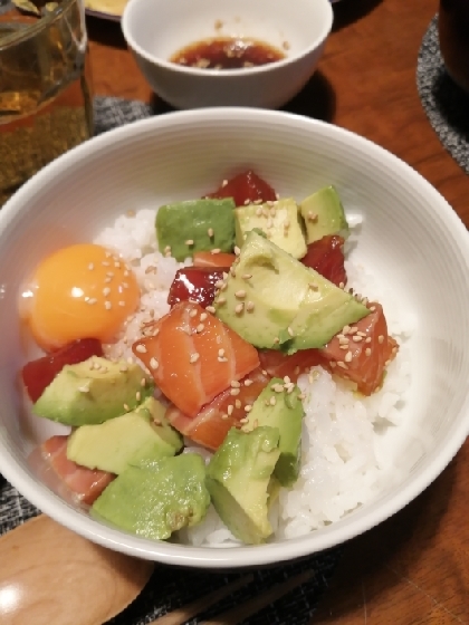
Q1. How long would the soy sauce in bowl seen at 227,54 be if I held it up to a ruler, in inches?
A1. Estimated 2.1 inches.

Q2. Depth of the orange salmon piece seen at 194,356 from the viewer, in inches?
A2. 10.9 inches.

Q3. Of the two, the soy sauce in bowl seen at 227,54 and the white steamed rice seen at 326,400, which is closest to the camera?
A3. The white steamed rice is closer.

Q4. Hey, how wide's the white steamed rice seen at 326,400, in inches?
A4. 4.7 inches, roughly.

